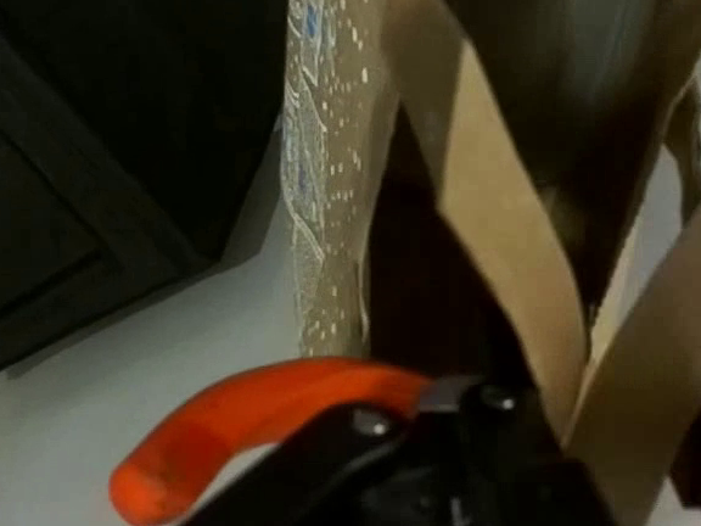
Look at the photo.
[INFO] the spot at pixel x=178, y=23 depth beyond the spot at pixel x=359, y=396: 1116 mm
[INFO] the spot at pixel x=453, y=392 depth: 131 mm
[INFO] depth reading for the spot at pixel x=104, y=381: 1349 mm
[INFO] Distance (the spot at pixel x=453, y=392, the spot at pixel x=104, y=381): 1284 mm
[INFO] the spot at pixel x=212, y=166 distance to camera: 1185 mm
[INFO] the spot at pixel x=21, y=346 distance from lens: 1243 mm
